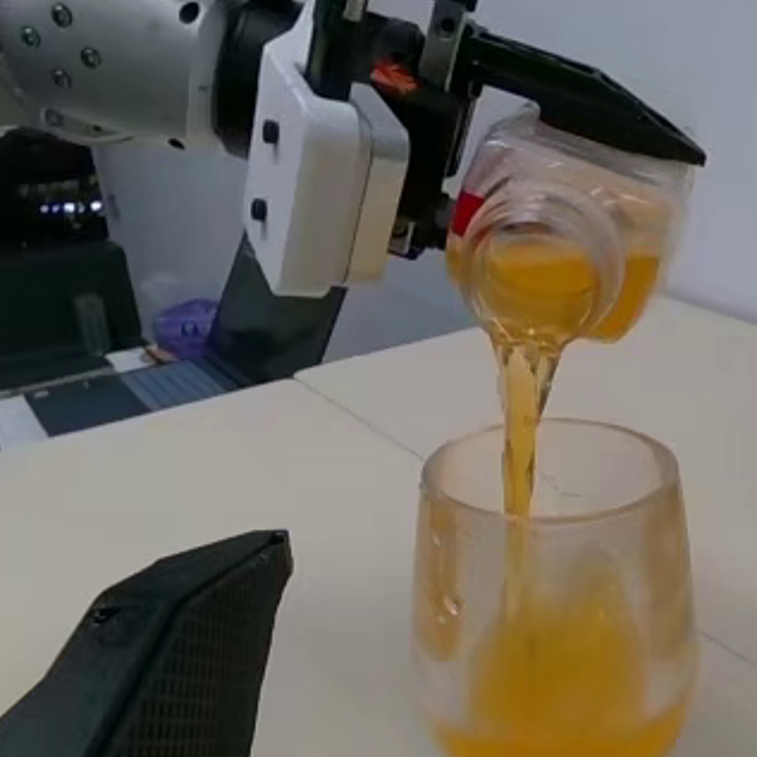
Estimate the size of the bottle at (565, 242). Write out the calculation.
Real span ≈ 5.9 cm
Edges: (457, 202), (661, 279)
Span in pixels = √((661 − 457)² + (279 − 202)²) = 218 px
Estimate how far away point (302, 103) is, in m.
0.213
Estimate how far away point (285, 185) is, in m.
0.221
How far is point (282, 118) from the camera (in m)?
0.221
